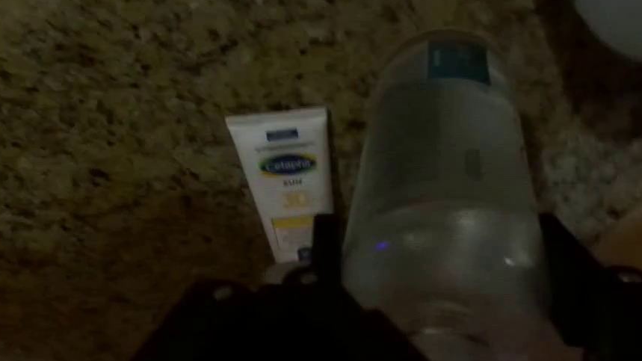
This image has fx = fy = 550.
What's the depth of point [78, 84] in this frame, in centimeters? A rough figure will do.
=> About 31 cm
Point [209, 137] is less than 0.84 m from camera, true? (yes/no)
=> Yes
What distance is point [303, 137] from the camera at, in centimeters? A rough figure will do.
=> About 33 cm
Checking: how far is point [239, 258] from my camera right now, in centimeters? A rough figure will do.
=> About 43 cm
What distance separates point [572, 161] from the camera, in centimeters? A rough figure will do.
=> About 36 cm
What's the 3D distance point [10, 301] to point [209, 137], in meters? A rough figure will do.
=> About 0.26 m
